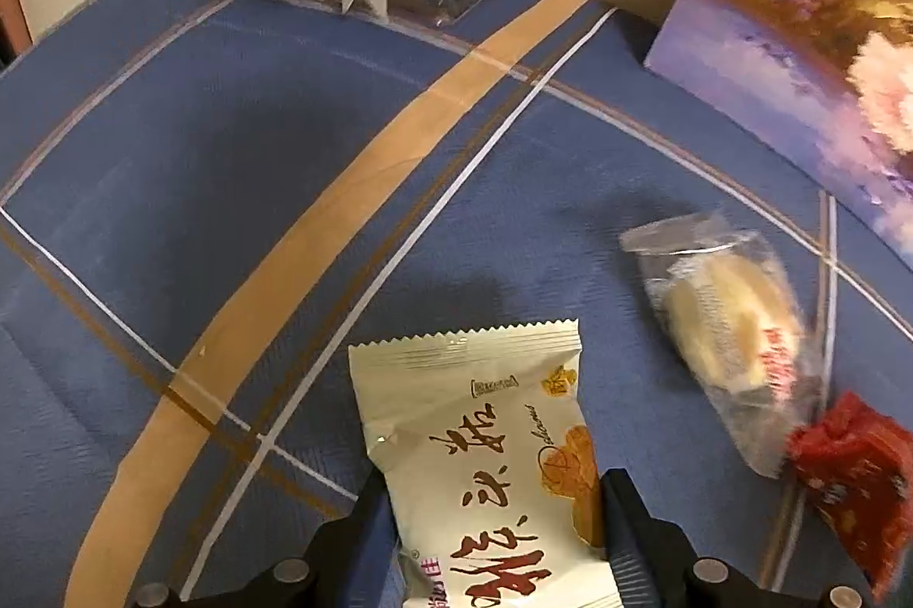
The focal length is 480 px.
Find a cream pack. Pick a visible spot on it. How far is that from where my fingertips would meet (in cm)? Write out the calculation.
Where the fingertips would meet: pixel (494, 481), depth ~ 13.1 cm
Cream pack: pixel (490, 509), depth ~ 10.8 cm
Forward = object depth - fingertip depth = 10.8 - 13.1 = -2.3 cm
Right of the fingertips ~ -0.1 cm
Down from the fingertips ~ 0.1 cm
Distance = sqrt(forward**2 + right**2 + down**2) = sqrt((-2.3)**2 + (-0.1)**2 + 0.1**2) = 2.3 cm
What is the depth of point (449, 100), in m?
0.217
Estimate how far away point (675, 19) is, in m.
0.229
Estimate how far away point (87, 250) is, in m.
0.153
